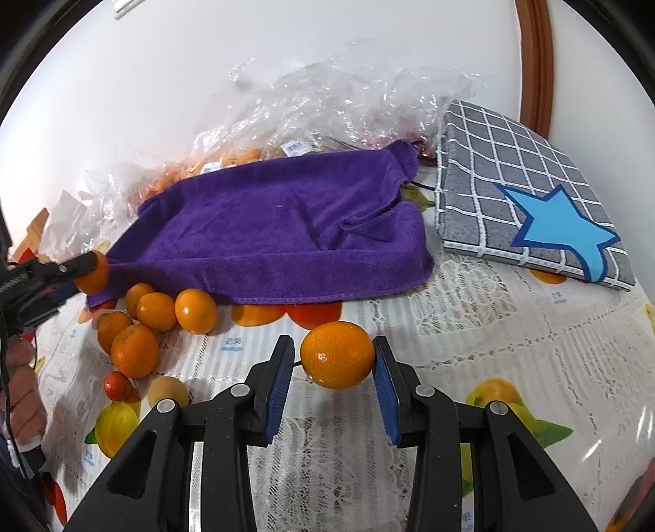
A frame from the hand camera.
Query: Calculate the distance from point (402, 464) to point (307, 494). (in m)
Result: Roughly 0.048 m
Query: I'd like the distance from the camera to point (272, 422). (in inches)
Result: Roughly 2.7 in
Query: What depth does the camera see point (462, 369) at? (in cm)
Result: Roughly 12.3 cm
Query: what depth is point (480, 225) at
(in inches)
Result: Roughly 6.9 in
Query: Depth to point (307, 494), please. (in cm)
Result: Roughly 8.7 cm
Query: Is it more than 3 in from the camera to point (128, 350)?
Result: Yep
